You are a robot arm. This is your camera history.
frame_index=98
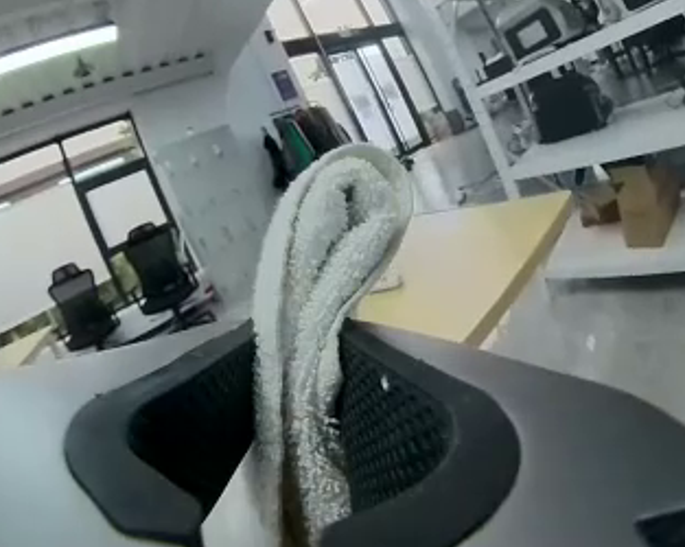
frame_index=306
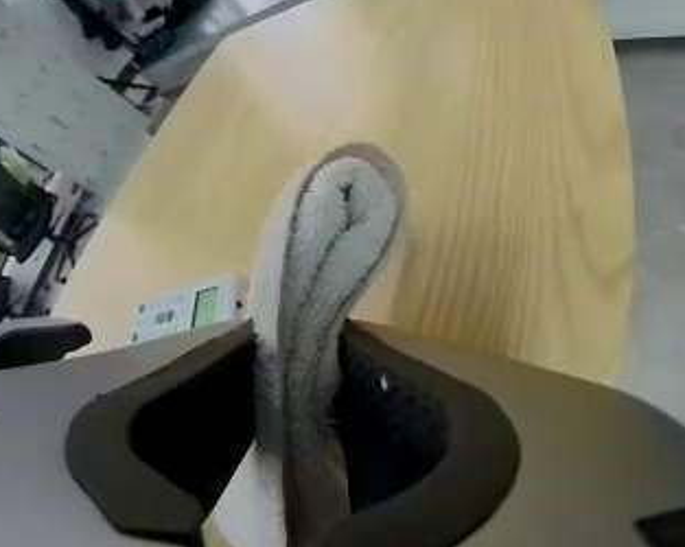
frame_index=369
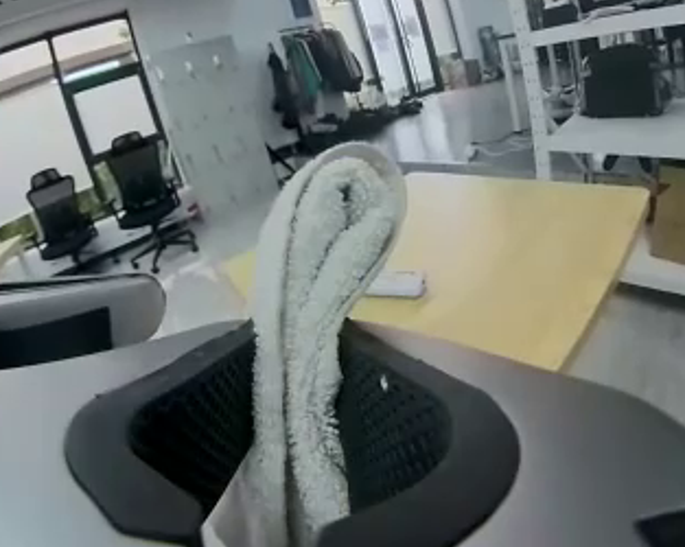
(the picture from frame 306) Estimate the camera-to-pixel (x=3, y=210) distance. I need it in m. Around 1.74 metres
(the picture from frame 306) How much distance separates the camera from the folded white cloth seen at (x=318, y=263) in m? Around 0.10 metres
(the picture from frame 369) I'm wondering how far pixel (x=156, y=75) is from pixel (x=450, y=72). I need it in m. Around 4.93 metres
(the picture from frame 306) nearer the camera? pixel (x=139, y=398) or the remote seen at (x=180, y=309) Pixel (x=139, y=398)
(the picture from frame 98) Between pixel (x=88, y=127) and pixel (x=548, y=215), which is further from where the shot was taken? Pixel (x=88, y=127)
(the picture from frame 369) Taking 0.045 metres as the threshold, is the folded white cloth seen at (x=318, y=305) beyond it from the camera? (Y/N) Y
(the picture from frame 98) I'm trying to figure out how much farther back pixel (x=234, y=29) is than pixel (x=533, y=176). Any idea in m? Around 1.56 metres
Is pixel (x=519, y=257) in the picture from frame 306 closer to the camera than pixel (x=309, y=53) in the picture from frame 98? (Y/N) Y
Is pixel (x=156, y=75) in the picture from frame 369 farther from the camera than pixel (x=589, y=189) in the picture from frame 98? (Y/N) Y
